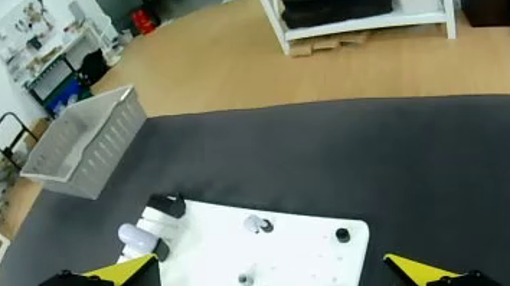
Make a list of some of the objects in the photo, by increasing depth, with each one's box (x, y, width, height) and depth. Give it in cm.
1. white plastic bin: [22, 86, 124, 114], 46.2 cm
2. white metal shelf: [285, 10, 162, 32], 170.8 cm

